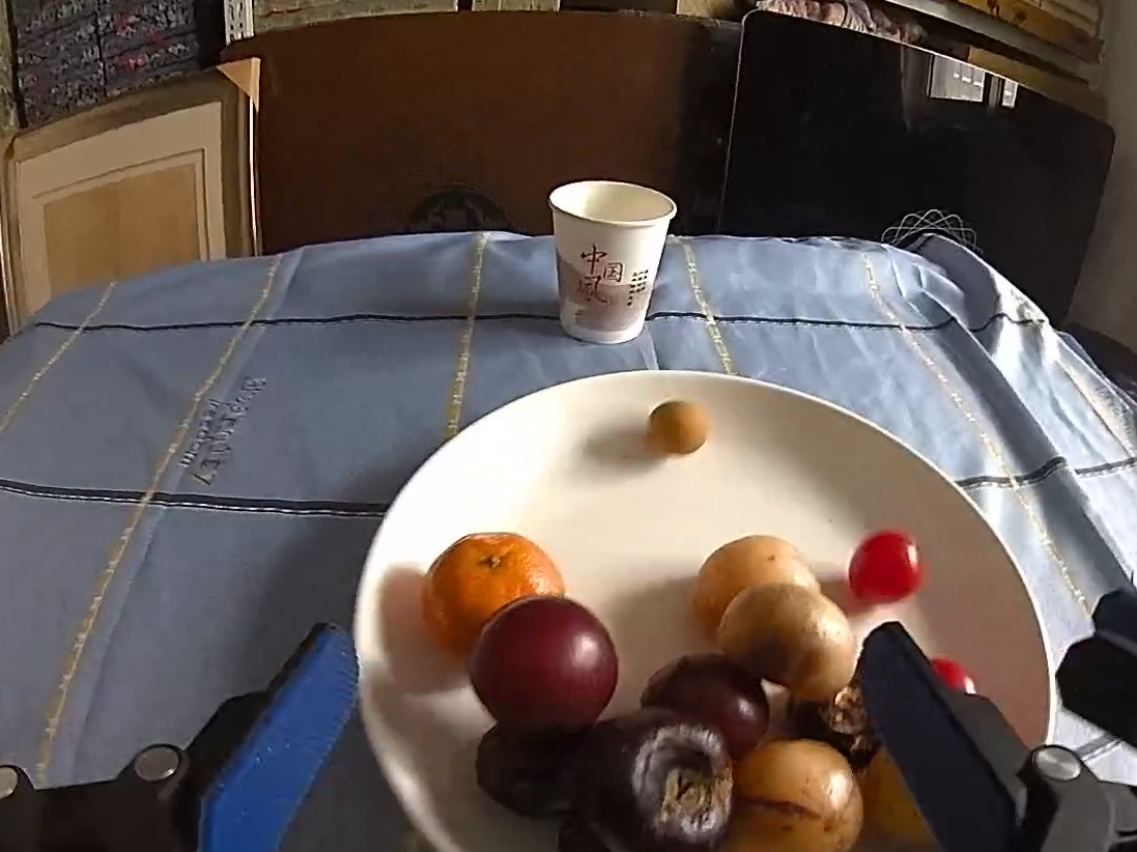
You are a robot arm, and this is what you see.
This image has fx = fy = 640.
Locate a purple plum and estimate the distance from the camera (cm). (544, 662), 15.5cm
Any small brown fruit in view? Yes.
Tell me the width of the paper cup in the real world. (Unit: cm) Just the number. 6.1
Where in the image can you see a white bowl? (596, 500)
